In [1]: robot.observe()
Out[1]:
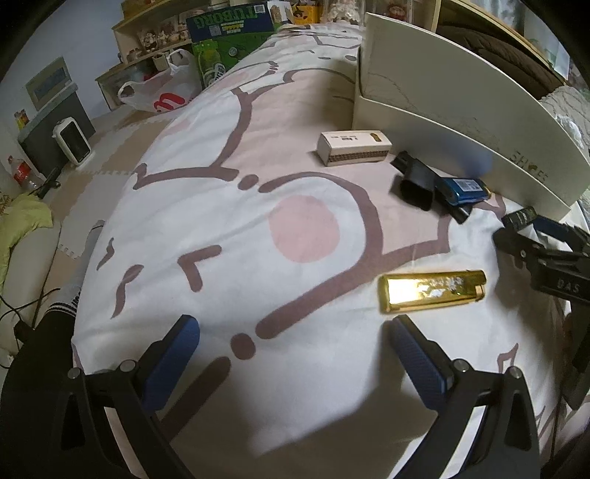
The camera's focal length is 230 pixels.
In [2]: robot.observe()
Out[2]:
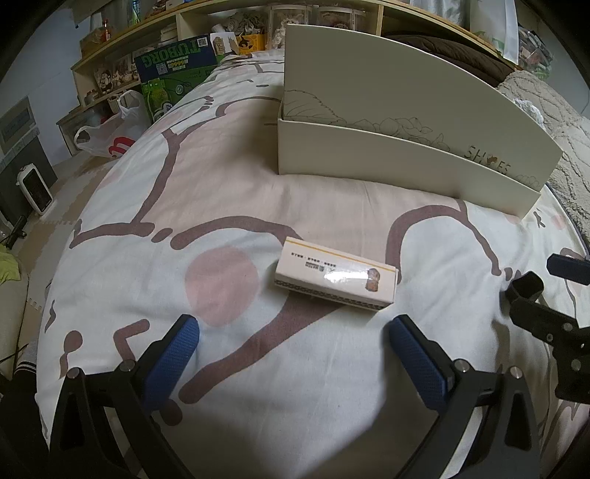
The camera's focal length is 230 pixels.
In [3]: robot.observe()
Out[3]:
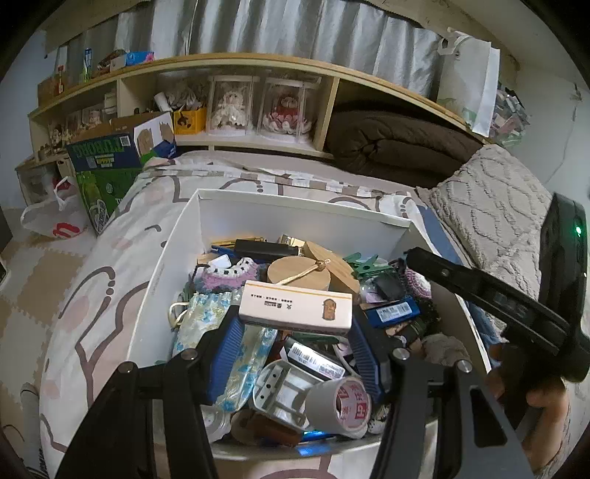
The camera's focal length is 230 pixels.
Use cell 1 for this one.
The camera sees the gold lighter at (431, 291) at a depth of 11 centimetres.
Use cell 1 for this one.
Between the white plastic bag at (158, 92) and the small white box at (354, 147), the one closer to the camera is the small white box.
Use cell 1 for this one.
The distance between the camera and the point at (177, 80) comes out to 54 centimetres.
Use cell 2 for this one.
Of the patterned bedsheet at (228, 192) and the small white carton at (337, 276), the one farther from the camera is the patterned bedsheet.
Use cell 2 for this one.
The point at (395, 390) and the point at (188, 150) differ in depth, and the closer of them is the point at (395, 390).
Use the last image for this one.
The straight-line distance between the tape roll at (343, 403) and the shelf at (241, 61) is 72 centimetres.
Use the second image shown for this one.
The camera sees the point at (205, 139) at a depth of 19 centimetres.
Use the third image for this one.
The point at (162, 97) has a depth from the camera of 55 centimetres.
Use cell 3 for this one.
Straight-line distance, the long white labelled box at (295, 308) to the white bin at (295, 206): 19 centimetres.
